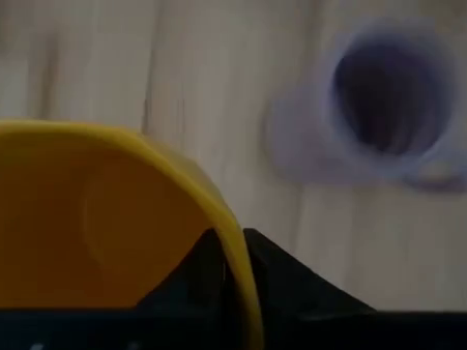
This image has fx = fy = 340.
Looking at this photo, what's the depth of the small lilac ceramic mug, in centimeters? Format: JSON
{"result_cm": 22.0}
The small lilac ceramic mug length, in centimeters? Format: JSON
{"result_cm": 12.7}
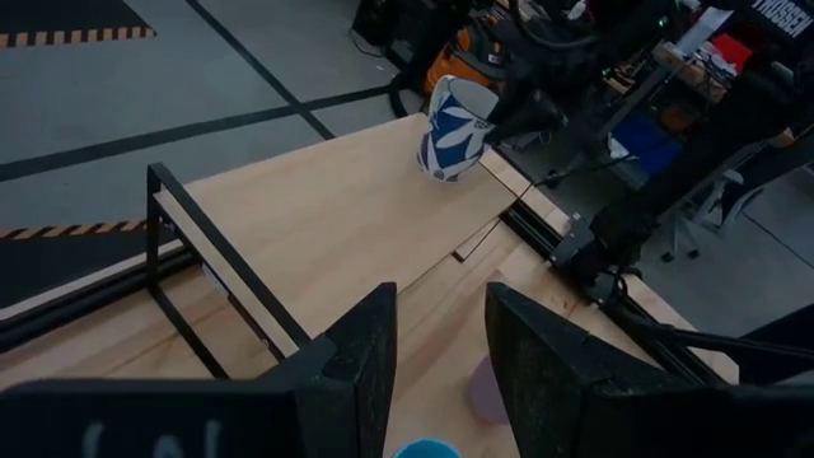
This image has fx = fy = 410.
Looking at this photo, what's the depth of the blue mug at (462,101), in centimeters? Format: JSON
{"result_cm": 50.3}
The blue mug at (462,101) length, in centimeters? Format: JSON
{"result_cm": 12.7}
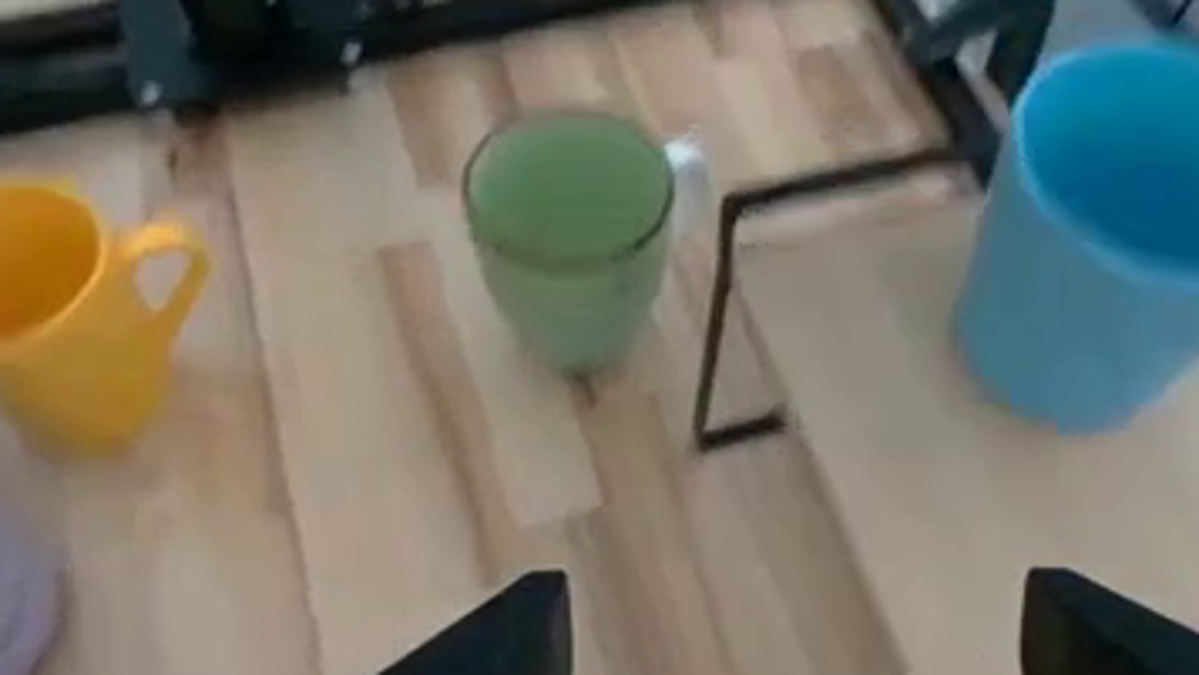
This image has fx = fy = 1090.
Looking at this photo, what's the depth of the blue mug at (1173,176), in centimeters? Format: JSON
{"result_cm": 34.0}
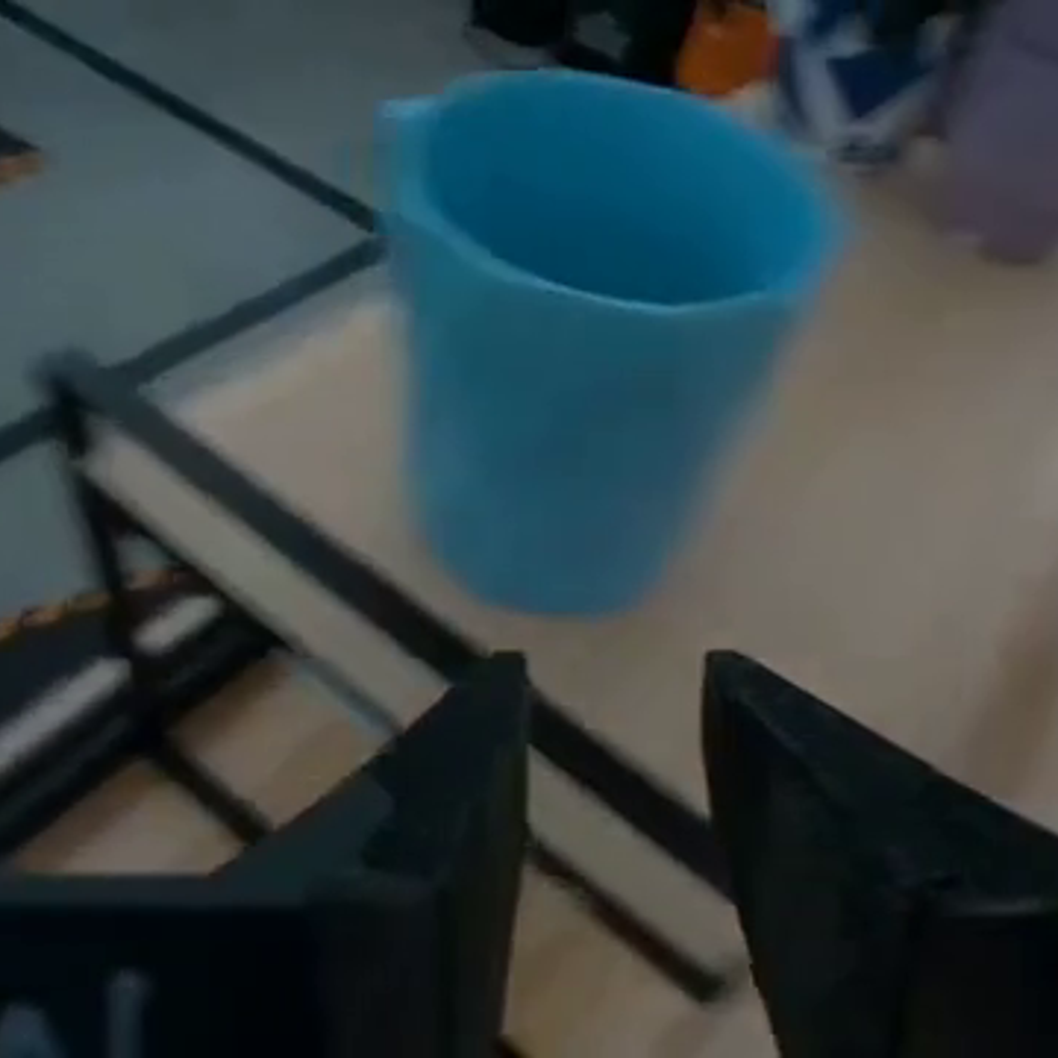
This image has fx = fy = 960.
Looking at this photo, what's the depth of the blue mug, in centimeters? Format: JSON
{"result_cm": 22.6}
